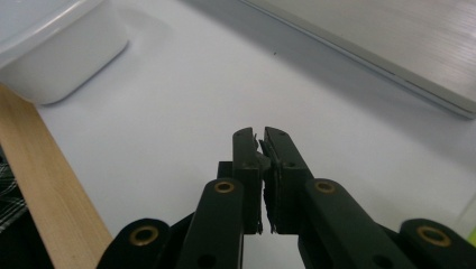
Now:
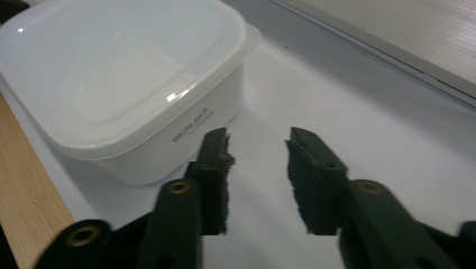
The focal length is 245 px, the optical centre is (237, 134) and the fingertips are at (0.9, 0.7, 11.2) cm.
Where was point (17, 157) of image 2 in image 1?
[40, 150]
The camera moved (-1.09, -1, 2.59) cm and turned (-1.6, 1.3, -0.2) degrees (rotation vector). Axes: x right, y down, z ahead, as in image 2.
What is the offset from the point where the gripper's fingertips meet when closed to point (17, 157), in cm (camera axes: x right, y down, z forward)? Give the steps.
Match in image 1: (40, 150)
Lens distortion: small
Without the rotation = (40, 150) rotated by (1.6, -1.3, 0.2) degrees = (31, 143)
Shift in x = 31 - 17 = 14 px
Pixels from centre = 31 - 237 = -206 px
Depth = (focal length × move right - pixels from centre × move ahead) / shift = (245 × (-1.09) - (-206) × 2.59) / 14 = (-267.05 - (-533.54)) / 14 = 266.49 / 14 = 19.0 cm
Right of the camera ≈ -17.3 cm
Down from the camera ≈ 1.8 cm
Offset = (right, down, depth) - fingertips = (-17.3, 1.8, 19.0) - (0.9, 0.7, 11.2) = (-18.2, 1.1, 7.8) cm
Is that point where the fingertips would close? no
